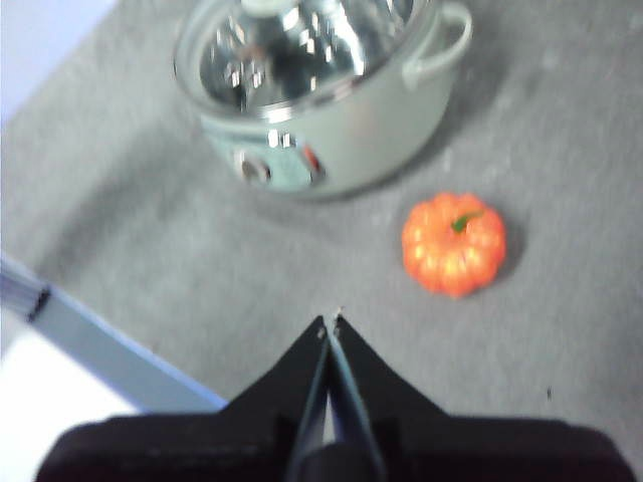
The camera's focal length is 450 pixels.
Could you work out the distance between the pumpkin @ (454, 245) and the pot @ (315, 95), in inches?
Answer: 6.0 inches
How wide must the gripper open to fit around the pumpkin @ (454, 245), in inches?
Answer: 3.0 inches
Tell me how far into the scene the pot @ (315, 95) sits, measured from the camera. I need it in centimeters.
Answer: 34.0 centimeters
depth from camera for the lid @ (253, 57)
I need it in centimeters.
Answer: 49.4 centimeters
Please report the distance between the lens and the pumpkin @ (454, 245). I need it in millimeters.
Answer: 341 millimeters
